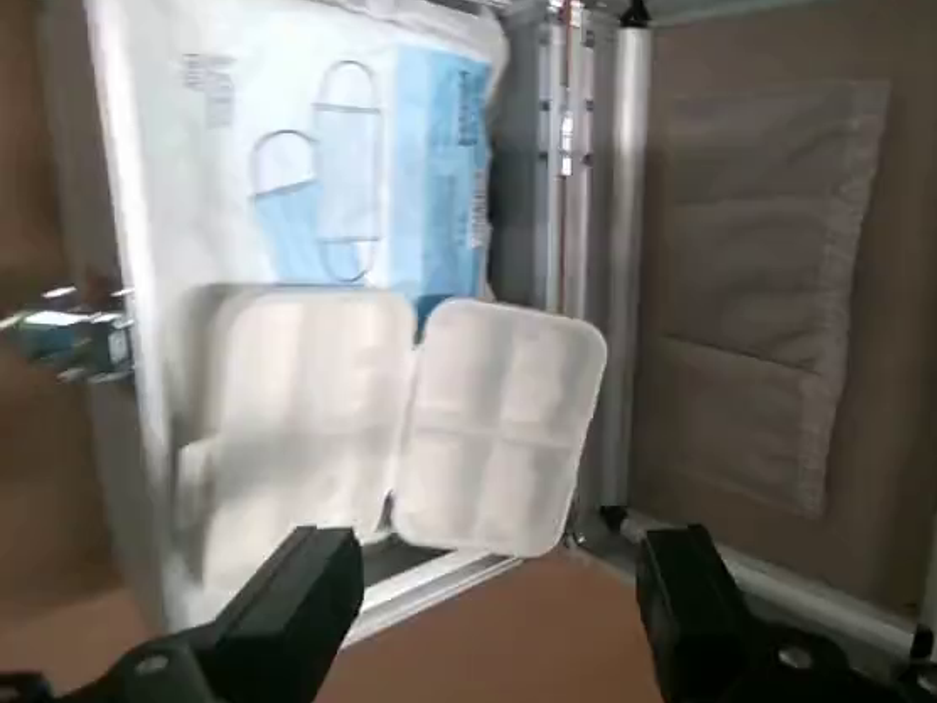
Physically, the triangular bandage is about 16.4 cm in length.
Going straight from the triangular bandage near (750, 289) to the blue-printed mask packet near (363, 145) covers 15.5 cm.
